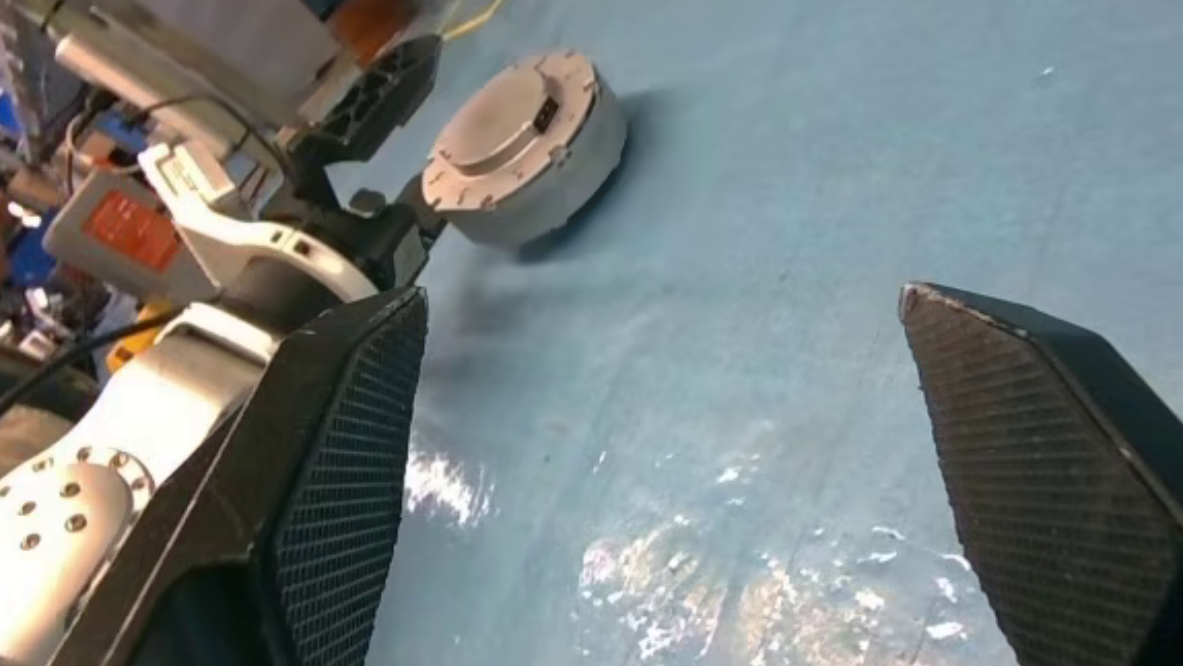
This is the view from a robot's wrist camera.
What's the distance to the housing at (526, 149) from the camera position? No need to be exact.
It's roughly 35 centimetres from the lens.
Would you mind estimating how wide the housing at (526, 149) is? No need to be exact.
roughly 9 centimetres
